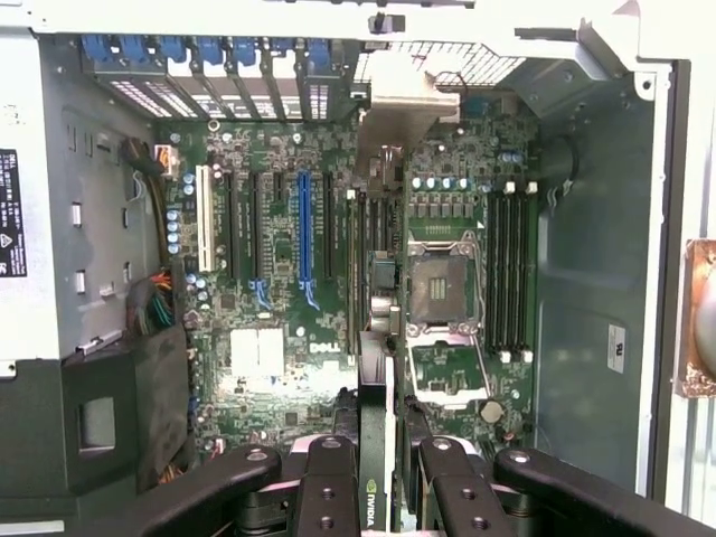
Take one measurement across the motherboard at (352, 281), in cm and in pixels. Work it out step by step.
Real span ~ 30.2 cm
Opposite edges: (187, 289), (534, 273)
Span in the image = sqrt((534 - 187)**2 + (289 - 273)**2) = 347 px
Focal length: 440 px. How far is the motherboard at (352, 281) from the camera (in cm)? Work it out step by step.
Depth = focal length * real span / span in the image = 440 * 30.2 / 347 = 38.3 cm
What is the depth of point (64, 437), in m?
0.231
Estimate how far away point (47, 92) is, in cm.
22.3
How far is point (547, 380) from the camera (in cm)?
38.2
